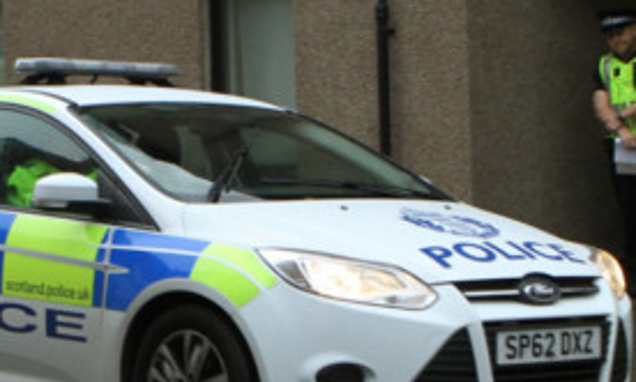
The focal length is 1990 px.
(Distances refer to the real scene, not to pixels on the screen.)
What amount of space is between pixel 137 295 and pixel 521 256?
4.83 ft

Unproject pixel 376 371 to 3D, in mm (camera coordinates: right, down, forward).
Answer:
(207, 640, 7112)

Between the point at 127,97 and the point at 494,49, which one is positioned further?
the point at 494,49

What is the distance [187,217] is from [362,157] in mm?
1425

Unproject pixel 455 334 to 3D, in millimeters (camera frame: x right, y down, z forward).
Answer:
(486, 510, 7129)

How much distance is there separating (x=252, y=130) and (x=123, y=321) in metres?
1.33

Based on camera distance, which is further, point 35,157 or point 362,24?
point 362,24

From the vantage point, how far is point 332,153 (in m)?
8.78

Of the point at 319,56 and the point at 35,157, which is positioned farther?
the point at 319,56

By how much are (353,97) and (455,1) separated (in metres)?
1.26

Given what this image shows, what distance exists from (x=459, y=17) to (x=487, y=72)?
47cm

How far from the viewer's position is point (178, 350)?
24.7ft

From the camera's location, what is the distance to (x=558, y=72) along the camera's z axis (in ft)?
49.1

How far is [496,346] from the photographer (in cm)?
723

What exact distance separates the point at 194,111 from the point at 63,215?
0.93 m

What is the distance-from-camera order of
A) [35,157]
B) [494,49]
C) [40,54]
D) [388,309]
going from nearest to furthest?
[388,309] → [35,157] → [494,49] → [40,54]

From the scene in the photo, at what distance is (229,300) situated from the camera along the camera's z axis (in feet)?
23.8

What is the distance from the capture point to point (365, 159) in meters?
8.87

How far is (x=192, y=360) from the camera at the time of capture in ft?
24.5

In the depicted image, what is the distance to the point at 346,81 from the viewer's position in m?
15.2

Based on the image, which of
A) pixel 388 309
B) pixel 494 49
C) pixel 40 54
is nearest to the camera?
pixel 388 309

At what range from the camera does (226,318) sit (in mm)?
7339

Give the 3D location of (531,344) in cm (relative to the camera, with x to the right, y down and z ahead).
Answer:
(78, 56, 734)
